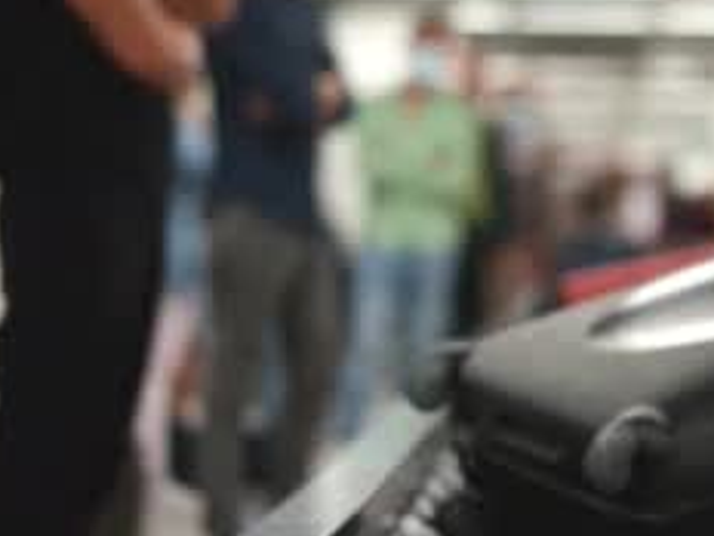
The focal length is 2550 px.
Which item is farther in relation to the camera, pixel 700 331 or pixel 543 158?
pixel 543 158

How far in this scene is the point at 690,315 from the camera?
8.13 ft

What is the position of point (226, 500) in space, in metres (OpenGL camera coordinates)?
(-0.28, -0.51, -5.63)

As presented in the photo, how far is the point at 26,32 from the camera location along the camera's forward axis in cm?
375

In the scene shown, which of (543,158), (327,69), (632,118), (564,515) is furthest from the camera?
(632,118)

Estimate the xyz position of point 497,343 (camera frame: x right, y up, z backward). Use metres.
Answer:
(0.14, -0.08, -2.63)

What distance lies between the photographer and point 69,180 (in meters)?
3.71

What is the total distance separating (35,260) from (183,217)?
694cm

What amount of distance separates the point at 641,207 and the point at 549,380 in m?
10.5

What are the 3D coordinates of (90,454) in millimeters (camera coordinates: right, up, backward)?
(-389, -273, -3790)

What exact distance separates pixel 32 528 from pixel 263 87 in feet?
7.06

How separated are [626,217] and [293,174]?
692 centimetres

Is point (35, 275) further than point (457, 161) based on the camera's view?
No

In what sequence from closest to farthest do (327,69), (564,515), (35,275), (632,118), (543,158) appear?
1. (564,515)
2. (35,275)
3. (327,69)
4. (543,158)
5. (632,118)

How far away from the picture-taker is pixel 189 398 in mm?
7976

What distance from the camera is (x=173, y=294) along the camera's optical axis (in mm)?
10416

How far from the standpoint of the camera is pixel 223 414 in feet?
18.4

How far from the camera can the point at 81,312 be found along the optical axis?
3.71 metres

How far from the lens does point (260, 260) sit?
5641 mm

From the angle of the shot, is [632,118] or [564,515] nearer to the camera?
[564,515]

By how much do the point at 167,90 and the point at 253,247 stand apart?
1.87m

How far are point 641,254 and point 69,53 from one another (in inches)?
338

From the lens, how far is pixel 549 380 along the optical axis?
7.87 feet
